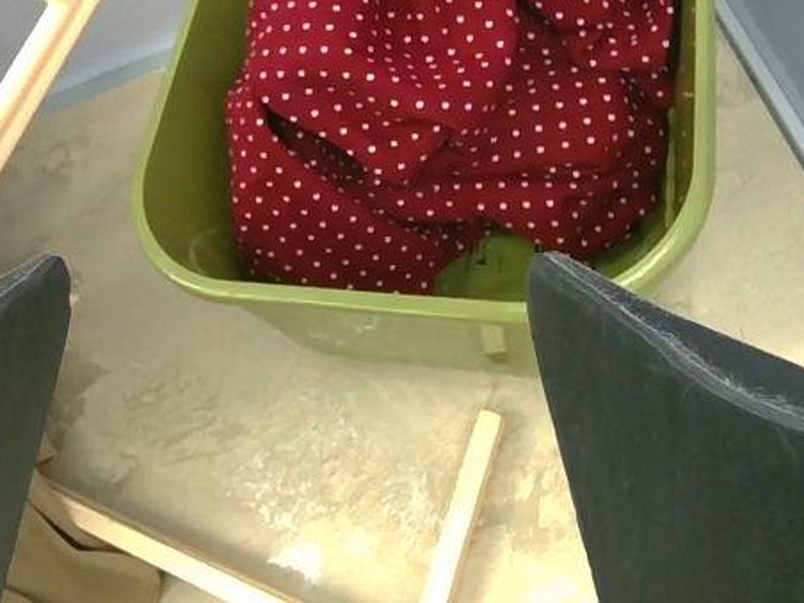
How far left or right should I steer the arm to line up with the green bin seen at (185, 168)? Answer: I'd say 6.6 centimetres to the left.
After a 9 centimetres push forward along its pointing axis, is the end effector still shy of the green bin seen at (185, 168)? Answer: yes
